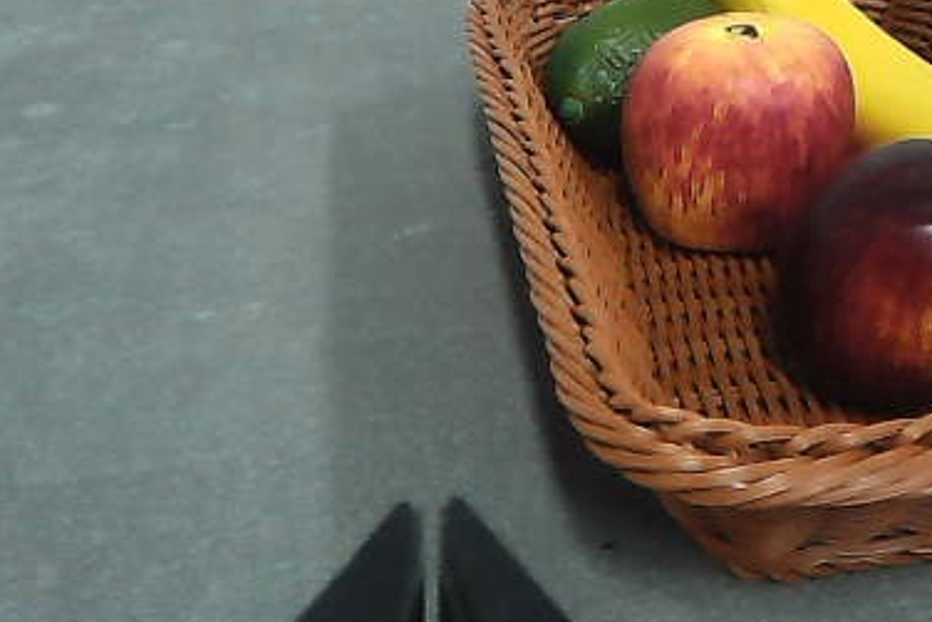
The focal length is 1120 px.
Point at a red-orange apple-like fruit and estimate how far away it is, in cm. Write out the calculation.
Position in the image: (742, 95)
Endpoints: (738, 13), (738, 249)
Apparent size = 249 - 13 = 236 px
Actual size ~ 7.1 cm
Depth = focal length * actual size / apparent size = 1120 * 7.1 / 236 = 33.7 cm
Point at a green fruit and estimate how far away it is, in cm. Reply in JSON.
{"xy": [593, 63], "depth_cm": 38.9}
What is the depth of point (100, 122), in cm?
51.4
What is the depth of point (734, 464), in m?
0.21
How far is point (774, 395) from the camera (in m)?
0.30
